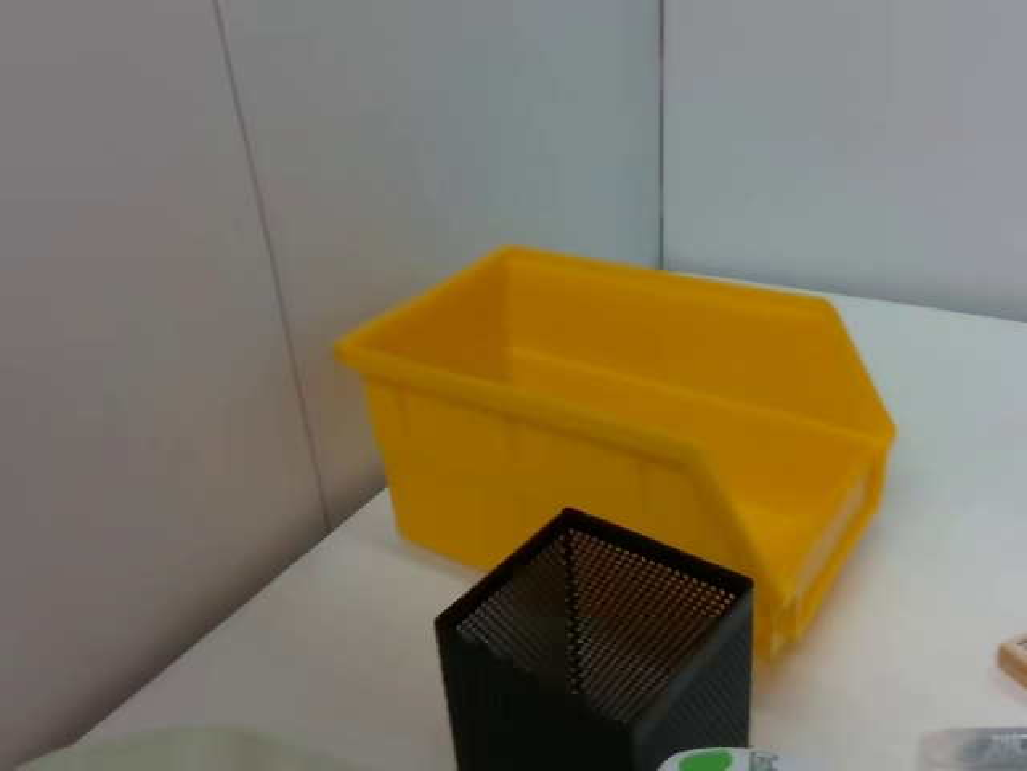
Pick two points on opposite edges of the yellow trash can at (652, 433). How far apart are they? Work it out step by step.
True size ≈ 25.8 cm
Edge pixels: (341, 340), (877, 500)
Apparent size = √((877 - 341)² + (500 - 340)²) = 559 px
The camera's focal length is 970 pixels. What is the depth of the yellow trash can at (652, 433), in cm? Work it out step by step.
Depth = focal length · true size / apparent size = 970 · 25.8 / 559 = 44.8 cm
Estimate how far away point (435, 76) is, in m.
0.539
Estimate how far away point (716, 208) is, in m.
0.765
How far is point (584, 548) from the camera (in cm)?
34.0
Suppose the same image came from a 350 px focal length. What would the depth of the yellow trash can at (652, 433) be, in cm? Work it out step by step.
Depth = focal length · true size / apparent size = 350 · 25.8 / 559 = 16.2 cm
